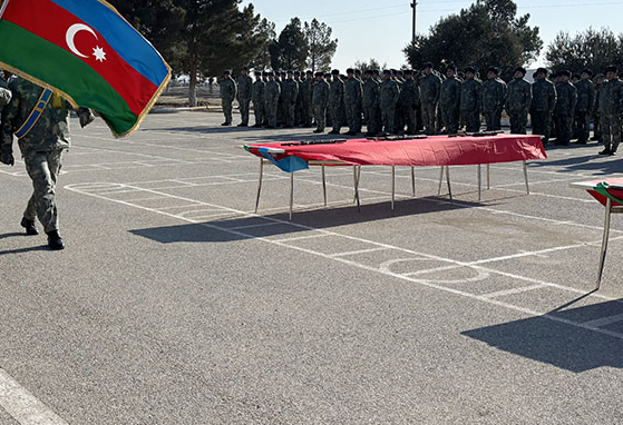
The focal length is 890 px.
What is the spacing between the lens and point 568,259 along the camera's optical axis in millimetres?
8731

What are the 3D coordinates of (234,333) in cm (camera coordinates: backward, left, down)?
(-605, 52, 82)

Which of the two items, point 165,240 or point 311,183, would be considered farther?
point 311,183

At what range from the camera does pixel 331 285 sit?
753cm

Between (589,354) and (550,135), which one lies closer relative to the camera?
(589,354)

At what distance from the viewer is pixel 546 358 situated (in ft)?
18.2

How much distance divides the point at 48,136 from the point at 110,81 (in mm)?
963

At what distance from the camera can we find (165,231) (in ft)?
33.3

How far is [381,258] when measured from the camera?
8.74 metres

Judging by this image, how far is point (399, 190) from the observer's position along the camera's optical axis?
46.8ft

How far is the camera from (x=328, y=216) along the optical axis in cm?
1155

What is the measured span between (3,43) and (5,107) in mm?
1131

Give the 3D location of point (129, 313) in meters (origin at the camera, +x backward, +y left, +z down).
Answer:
(-6.55, 1.34, 0.74)

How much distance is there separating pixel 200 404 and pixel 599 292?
3955 millimetres

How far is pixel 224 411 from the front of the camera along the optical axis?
4.61 metres

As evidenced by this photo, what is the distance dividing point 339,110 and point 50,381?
1006 inches

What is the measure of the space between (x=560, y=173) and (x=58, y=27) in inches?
455

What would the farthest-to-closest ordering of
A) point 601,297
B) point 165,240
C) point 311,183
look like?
point 311,183 → point 165,240 → point 601,297

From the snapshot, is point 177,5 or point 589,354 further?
point 177,5

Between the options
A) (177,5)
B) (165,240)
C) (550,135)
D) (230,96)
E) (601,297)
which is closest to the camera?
(601,297)

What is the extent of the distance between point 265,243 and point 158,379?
14.8 feet

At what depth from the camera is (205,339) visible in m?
5.89

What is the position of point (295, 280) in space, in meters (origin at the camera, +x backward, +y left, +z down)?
(-7.70, 0.14, 0.59)
